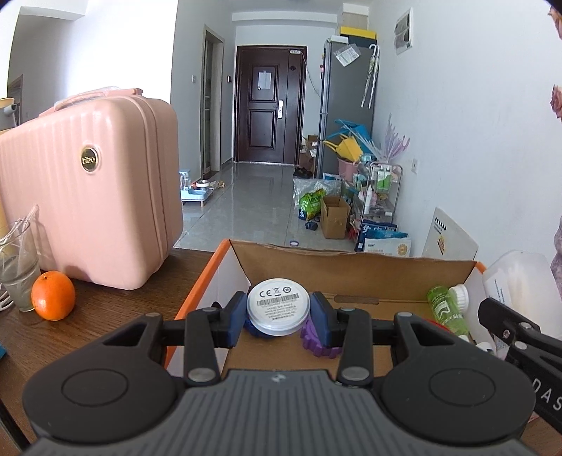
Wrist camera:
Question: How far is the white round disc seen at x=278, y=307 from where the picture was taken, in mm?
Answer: 135

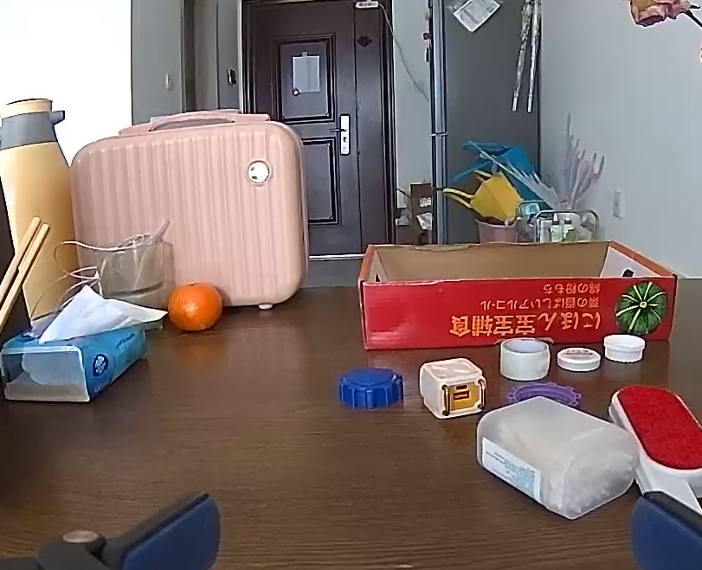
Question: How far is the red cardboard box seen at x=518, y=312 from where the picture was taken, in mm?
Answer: 629

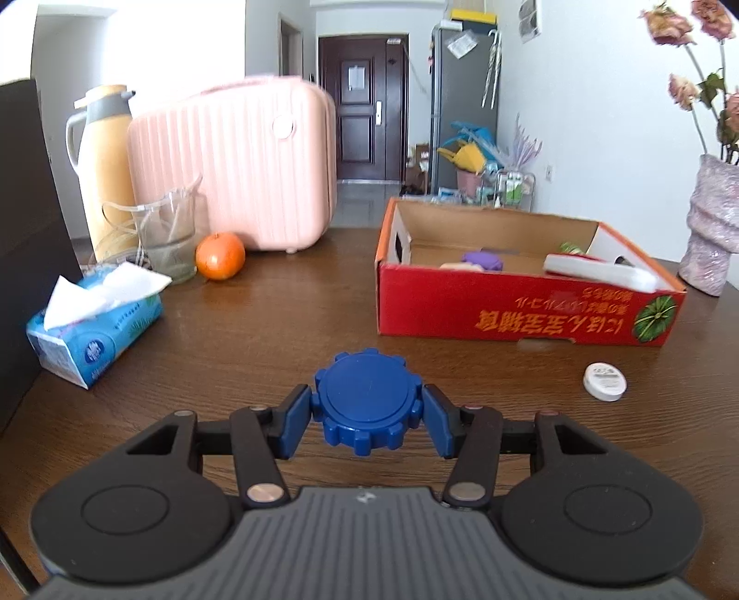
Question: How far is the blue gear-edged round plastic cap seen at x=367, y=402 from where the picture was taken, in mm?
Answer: 140

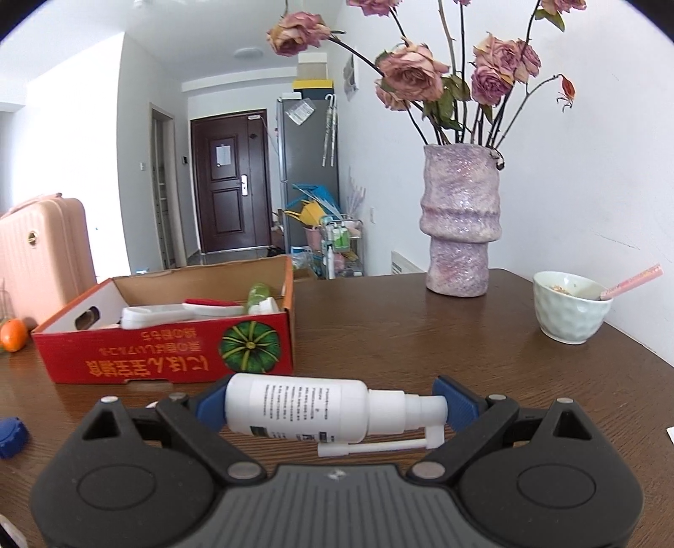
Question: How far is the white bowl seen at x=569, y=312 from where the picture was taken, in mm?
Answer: 295

